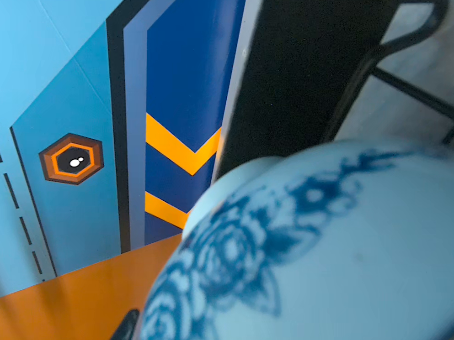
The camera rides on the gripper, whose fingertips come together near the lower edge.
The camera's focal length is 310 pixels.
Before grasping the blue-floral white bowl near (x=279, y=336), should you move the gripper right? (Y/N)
Y.
